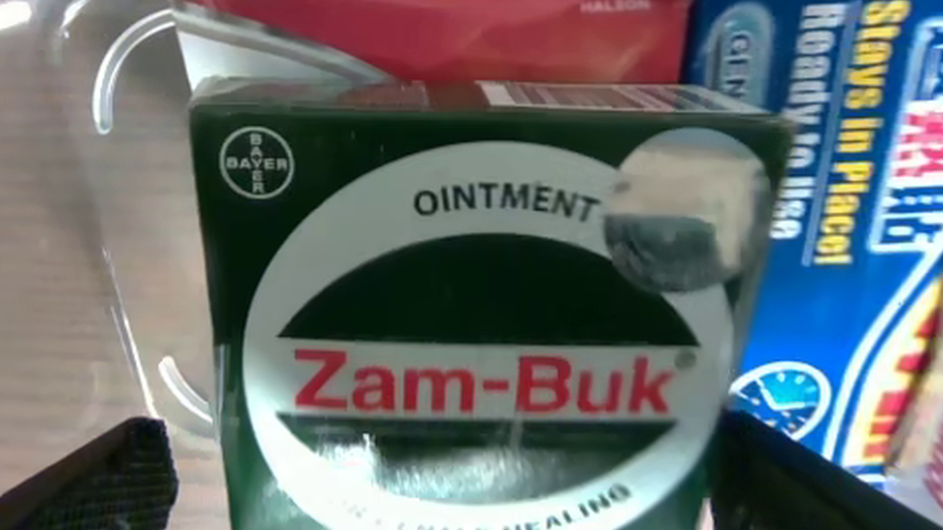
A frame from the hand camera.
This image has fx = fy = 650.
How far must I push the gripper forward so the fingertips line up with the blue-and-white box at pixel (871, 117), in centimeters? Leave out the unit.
2.6
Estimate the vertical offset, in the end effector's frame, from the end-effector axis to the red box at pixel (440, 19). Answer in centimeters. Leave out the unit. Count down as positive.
-5.7
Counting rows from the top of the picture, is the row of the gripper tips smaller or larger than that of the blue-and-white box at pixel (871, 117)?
Larger
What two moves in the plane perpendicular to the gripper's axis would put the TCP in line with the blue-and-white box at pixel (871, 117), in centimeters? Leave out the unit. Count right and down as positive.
[7.0, -4.2]
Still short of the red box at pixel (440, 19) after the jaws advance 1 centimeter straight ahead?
Yes
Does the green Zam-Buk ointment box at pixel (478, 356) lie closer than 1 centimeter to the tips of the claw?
No
